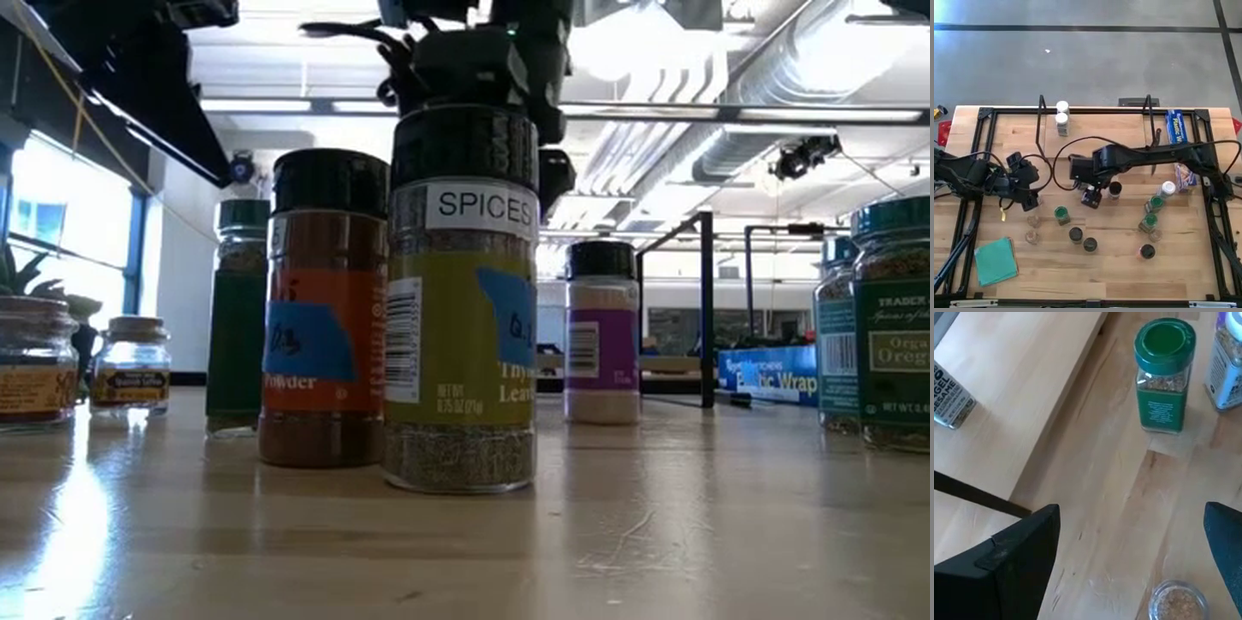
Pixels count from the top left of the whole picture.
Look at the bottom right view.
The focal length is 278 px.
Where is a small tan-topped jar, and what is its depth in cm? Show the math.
Position in the image: (1179, 604)
Opposite edges: (1150, 600), (1205, 600)
Span in pixels = 1205 − 1150 = 55 px
True span ≈ 3.7 cm
Distance from the camera = focal length × true span ÷ span in pixels = 278 × 3.7 ÷ 55 = 18.7 cm
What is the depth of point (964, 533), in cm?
29.5
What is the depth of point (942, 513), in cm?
30.9
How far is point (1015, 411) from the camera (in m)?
0.282
